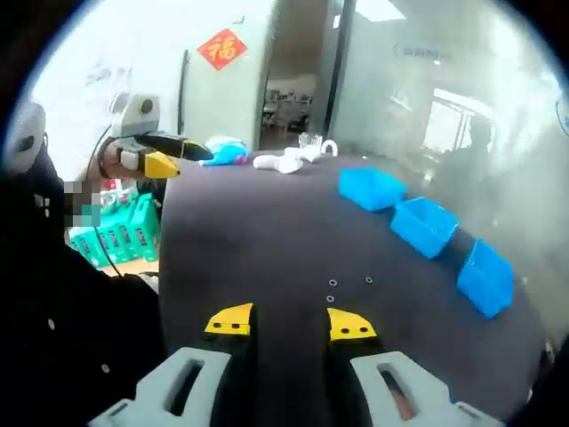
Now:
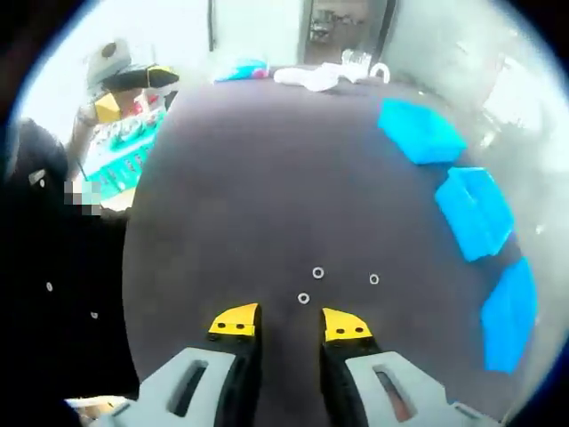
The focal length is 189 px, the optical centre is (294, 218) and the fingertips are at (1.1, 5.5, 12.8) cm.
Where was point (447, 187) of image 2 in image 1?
[397, 217]
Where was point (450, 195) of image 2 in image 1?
[400, 222]
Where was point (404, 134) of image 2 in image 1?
[357, 191]
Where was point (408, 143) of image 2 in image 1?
[361, 197]
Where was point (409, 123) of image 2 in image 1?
[361, 182]
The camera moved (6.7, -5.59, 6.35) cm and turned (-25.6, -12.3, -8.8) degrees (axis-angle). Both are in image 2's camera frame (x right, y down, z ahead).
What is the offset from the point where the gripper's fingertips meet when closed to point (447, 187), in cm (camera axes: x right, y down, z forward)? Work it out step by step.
Same point in image 1: (397, 217)
Lens distortion: too large to triangulate
Depth by eye ≈ 18.2 cm
Right of the camera ≈ 19.8 cm
Down from the camera ≈ -4.1 cm
From the fingertips = (right, down, depth) - fingertips = (19.8, -4.1, 18.2) - (1.1, 5.5, 12.8) = (18.7, -9.6, 5.4) cm
Between the fingers? no
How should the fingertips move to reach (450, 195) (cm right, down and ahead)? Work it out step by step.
Same point in image 1: (400, 222)
Lens distortion: too large to triangulate
Depth by eye ≈ 18.0 cm
Right of the camera ≈ 20.1 cm
Down from the camera ≈ -3.1 cm
From the fingertips = (right, down, depth) - fingertips = (20.1, -3.1, 18.0) - (1.1, 5.5, 12.8) = (19.0, -8.6, 5.2) cm
Between the fingers? no
